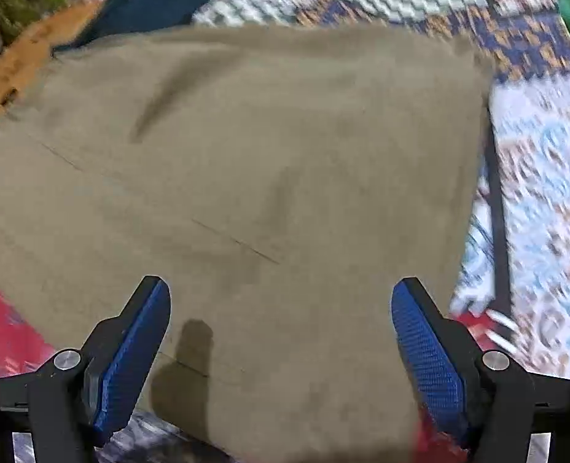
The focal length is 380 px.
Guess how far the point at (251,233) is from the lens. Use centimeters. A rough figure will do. Approximately 17 centimeters.
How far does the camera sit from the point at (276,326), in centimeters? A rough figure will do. 15 centimeters, roughly.
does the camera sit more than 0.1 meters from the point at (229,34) yes
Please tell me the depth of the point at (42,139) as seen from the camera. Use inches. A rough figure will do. The depth is 8 inches.
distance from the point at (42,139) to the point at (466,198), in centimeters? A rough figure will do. About 26 centimeters.
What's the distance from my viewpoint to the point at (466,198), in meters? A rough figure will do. 0.19 meters or so.
